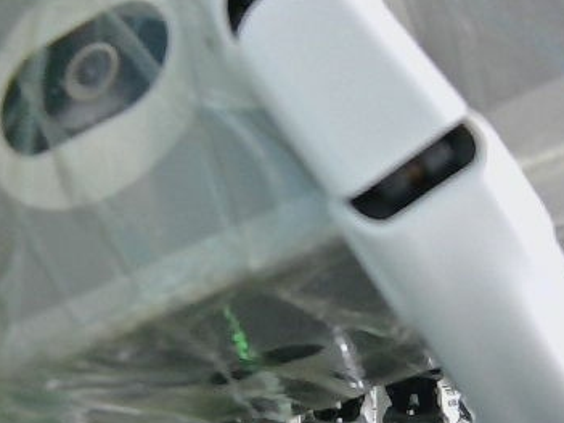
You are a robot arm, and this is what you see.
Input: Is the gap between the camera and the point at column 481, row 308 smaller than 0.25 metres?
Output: Yes
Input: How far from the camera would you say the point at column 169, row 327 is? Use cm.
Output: 22.6 centimetres
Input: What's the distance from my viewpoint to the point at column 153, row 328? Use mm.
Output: 226 millimetres
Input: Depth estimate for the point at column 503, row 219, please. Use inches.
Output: 4.5 inches
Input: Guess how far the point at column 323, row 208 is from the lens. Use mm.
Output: 196 millimetres
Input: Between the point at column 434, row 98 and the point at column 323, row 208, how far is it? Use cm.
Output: 7.8 centimetres
